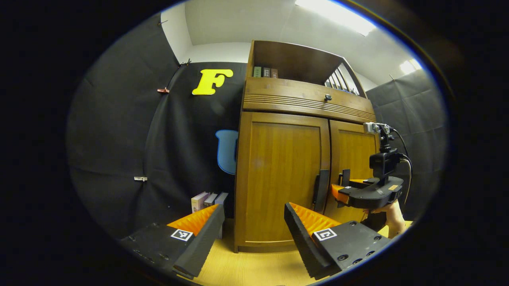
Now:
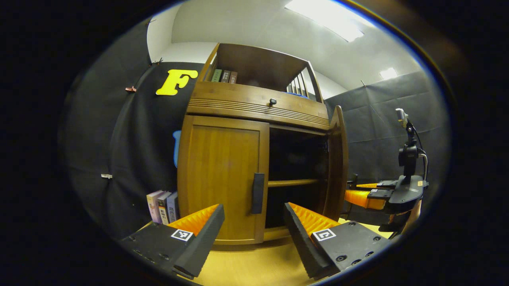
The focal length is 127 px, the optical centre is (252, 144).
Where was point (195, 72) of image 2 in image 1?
[230, 71]
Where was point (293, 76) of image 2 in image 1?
[331, 72]
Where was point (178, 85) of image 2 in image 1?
[214, 84]
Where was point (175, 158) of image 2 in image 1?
[220, 158]
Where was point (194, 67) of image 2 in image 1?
[227, 66]
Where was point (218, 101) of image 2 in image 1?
[275, 97]
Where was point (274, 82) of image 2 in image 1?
[314, 77]
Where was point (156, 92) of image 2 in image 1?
[192, 92]
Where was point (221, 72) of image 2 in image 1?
[261, 69]
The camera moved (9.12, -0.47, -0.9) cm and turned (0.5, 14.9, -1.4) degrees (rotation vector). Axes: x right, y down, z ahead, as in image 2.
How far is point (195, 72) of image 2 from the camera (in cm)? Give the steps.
In image 1: (230, 71)
Lens distortion: too large to triangulate
Depth by eye ≈ 85.4 cm
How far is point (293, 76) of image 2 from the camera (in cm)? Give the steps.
In image 1: (331, 72)
Lens distortion: too large to triangulate
Depth by eye ≈ 81.0 cm
